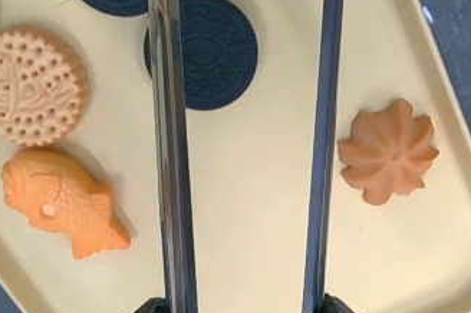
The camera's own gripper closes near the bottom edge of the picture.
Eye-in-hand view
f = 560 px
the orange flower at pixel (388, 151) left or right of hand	right
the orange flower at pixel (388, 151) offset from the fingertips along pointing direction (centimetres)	10
